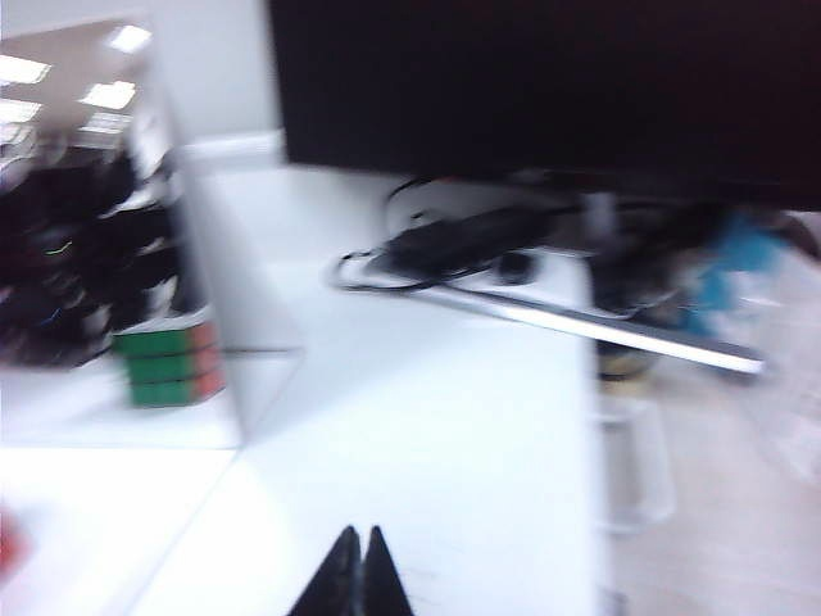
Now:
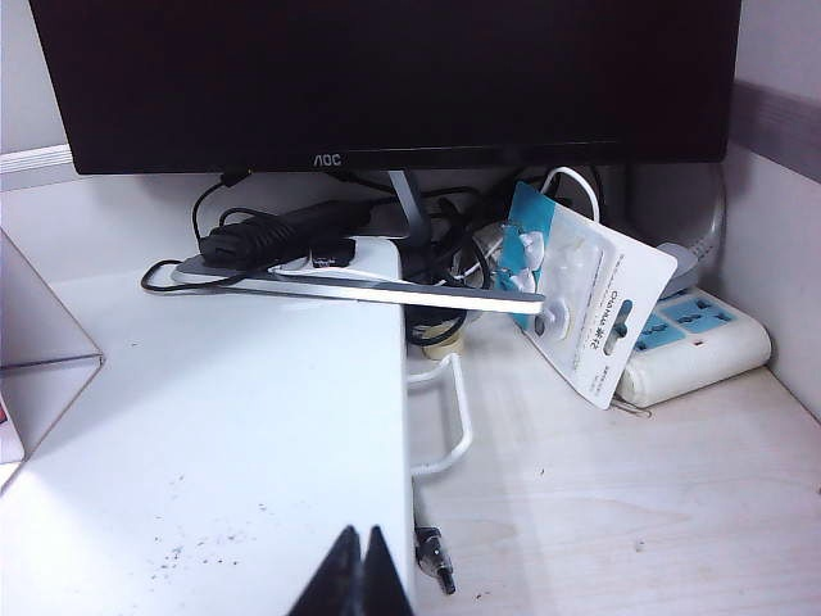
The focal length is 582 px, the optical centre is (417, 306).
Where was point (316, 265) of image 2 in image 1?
[500, 281]
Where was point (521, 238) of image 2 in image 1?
[734, 276]
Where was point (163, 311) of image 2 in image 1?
[352, 309]
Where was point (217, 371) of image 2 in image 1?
[405, 384]
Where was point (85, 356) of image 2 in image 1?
[290, 348]
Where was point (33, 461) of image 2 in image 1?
[248, 450]
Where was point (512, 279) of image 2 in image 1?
[717, 319]
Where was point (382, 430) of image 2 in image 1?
[577, 486]
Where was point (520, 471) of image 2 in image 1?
[716, 547]
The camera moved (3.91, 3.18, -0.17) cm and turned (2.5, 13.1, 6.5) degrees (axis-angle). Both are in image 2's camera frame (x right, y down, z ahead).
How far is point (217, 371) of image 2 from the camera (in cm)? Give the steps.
Same point in image 1: (405, 384)
Lens distortion: small
Corrected for the turn = (405, 384) rotated by (-2.5, -13.1, -6.5) degrees = (279, 421)
Disparity in x = 279 - 217 = 62 px
Pixels from centre = 279 - 417 = -138 px
Depth = (focal length × move right - pixels from centre × move ahead) / disparity = (582 × 3.91 - (-138) × (-0.17)) / 62 = (2275.62 - 23.46) / 62 = 2252.16 / 62 = 36.3 cm
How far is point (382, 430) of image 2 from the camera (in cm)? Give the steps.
Same point in image 1: (577, 486)
Lens distortion: small
Corrected for the turn = (577, 486) rotated by (-2.5, -13.1, -6.5) degrees = (462, 495)
Disparity in x = 462 - 382 = 80 px
Pixels from centre = 462 - 417 = 45 px
Depth = (focal length × move right - pixels from centre × move ahead) / disparity = (582 × 3.91 - 45 × (-0.17)) / 80 = (2275.62 - (-7.65)) / 80 = 2283.27 / 80 = 28.5 cm
